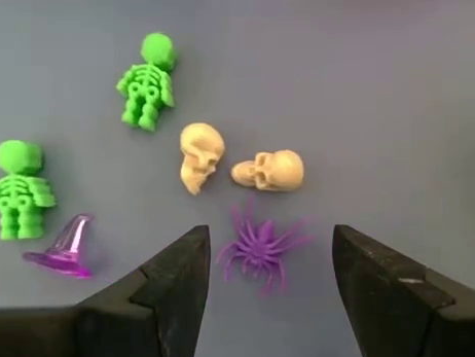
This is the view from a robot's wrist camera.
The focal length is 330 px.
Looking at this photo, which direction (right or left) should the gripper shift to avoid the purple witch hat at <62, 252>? right
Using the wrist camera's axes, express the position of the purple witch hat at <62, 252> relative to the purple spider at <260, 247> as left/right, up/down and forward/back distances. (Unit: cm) 7.1 cm to the left, 0.2 cm down, 0.0 cm forward
